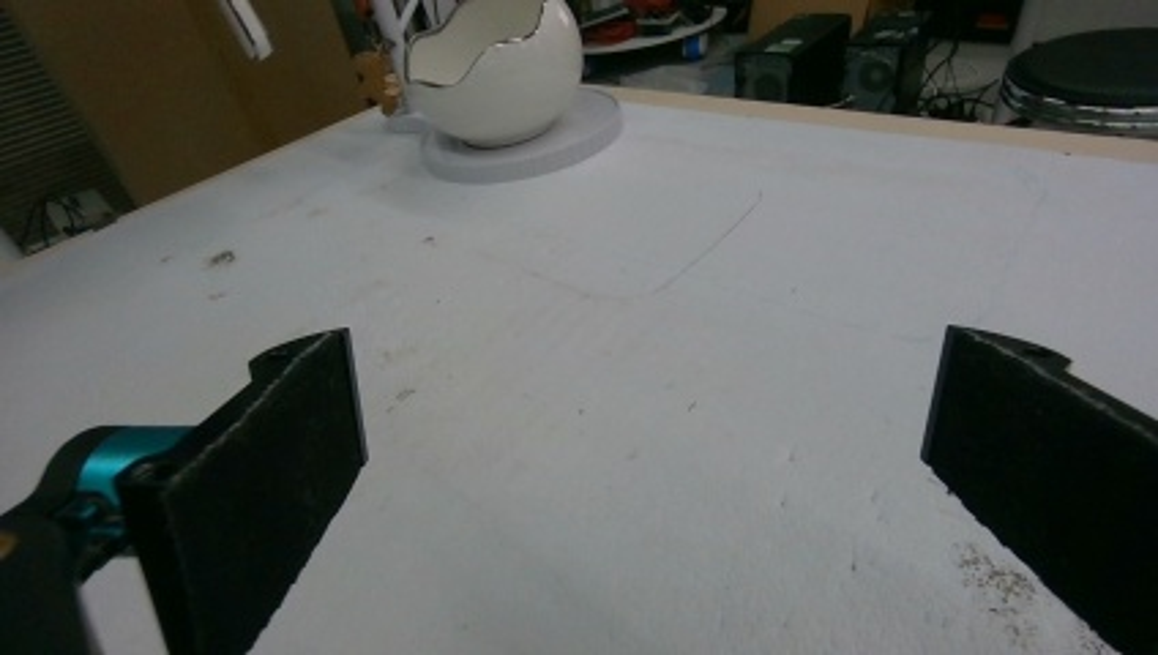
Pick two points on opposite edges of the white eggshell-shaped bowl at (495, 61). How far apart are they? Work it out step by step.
Actual size ≈ 13.5 cm
Edges: (405, 73), (580, 73)
Size in the image = 580 − 405 = 175 px
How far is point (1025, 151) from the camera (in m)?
0.344
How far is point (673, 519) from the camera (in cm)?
19.6
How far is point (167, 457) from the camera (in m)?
0.059
